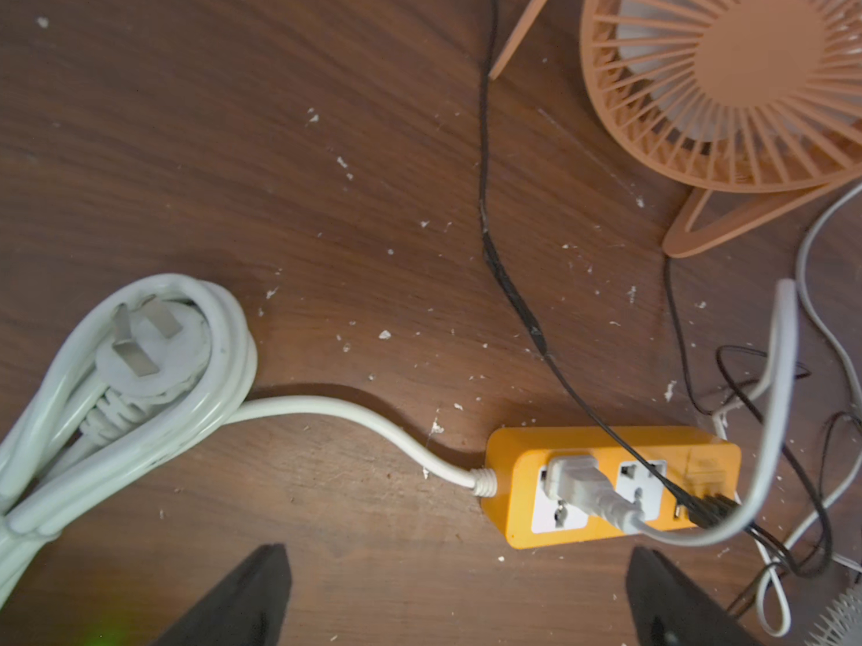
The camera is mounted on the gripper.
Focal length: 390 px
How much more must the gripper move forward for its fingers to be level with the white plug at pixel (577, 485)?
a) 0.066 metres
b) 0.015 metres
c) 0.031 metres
a
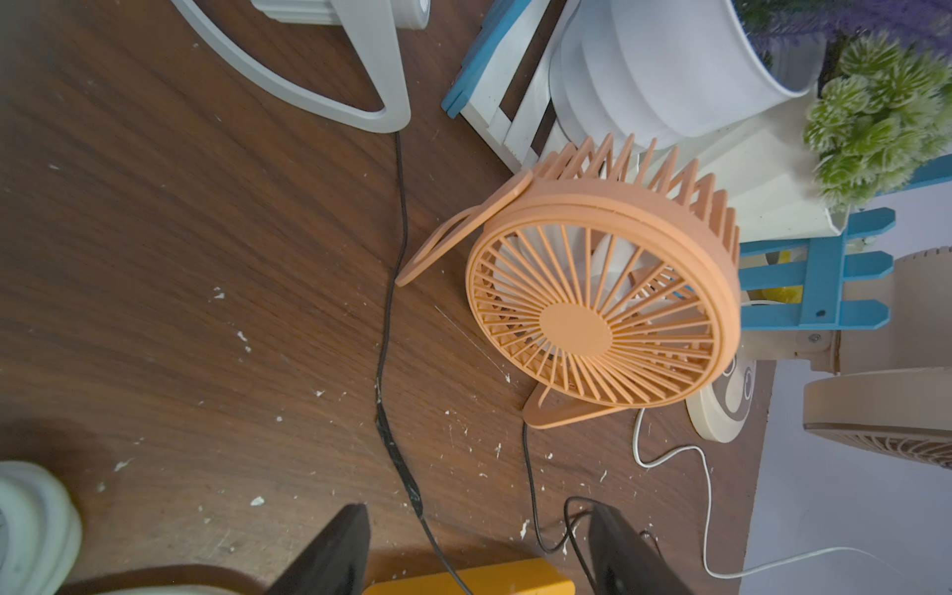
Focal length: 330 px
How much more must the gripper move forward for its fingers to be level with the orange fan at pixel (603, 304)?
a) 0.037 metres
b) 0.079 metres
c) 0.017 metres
b
